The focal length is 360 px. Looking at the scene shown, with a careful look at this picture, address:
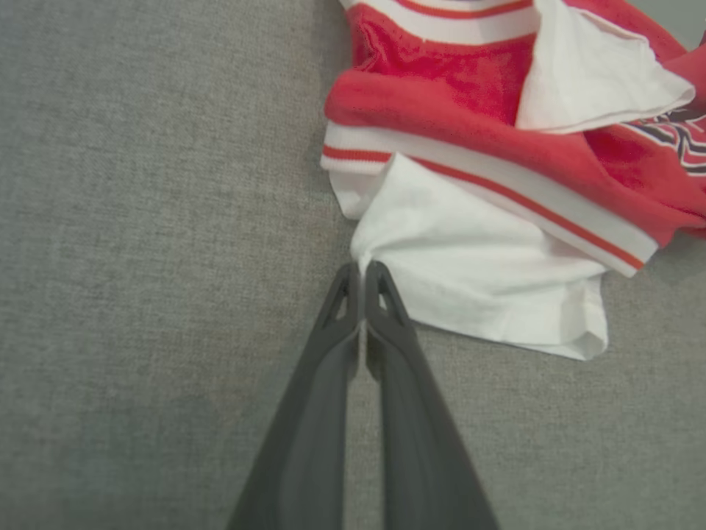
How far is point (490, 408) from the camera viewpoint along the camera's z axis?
5.26 inches

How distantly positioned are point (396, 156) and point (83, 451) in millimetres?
120

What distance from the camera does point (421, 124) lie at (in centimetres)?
10.5

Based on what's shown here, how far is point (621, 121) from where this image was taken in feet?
0.447

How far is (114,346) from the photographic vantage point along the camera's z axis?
101mm

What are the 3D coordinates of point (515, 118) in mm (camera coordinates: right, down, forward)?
(56, -50, 121)

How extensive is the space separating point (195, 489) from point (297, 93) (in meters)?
0.139

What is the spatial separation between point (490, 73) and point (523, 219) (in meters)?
0.053

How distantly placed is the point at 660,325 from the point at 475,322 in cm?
11.0

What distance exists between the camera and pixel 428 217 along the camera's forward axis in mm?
116

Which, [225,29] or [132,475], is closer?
[132,475]

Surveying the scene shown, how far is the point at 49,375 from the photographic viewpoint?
9.5cm

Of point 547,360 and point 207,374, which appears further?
point 547,360

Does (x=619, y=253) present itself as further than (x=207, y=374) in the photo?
Yes

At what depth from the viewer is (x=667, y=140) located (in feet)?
0.452

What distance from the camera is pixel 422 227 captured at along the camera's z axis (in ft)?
0.381

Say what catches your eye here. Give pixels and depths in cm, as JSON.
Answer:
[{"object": "white sleeve", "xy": [469, 287], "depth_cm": 13.3}]

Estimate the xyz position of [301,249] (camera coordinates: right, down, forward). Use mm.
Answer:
(-18, -6, 124)
